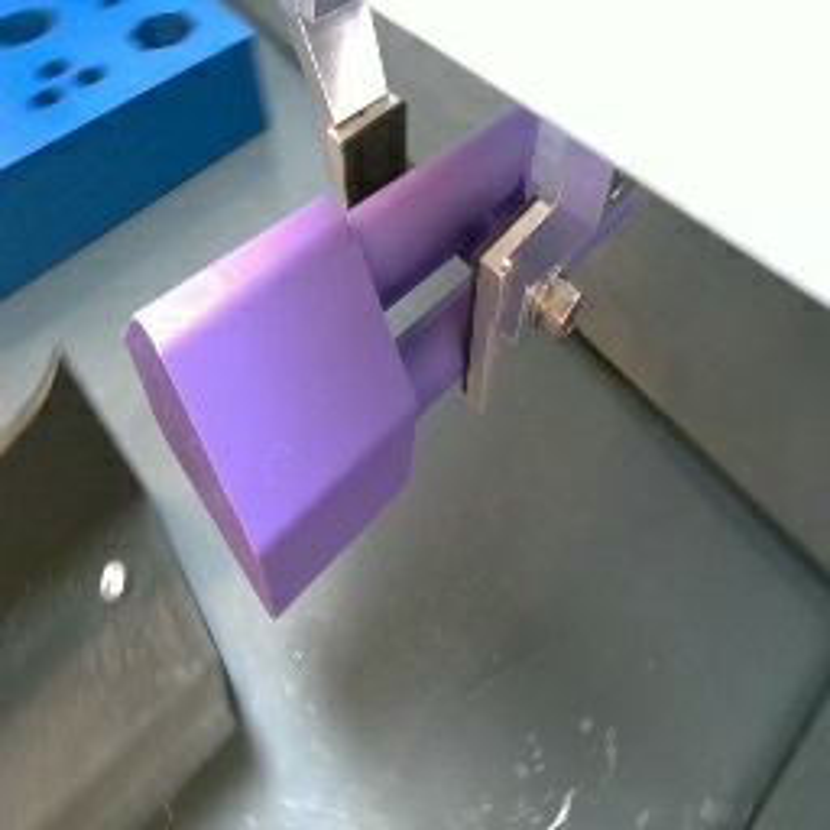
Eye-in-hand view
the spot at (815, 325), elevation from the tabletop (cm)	5
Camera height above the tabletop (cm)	20
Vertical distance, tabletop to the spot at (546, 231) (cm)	13
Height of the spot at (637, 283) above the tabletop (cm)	3
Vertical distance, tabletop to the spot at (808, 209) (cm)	17
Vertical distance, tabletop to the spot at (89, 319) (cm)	0
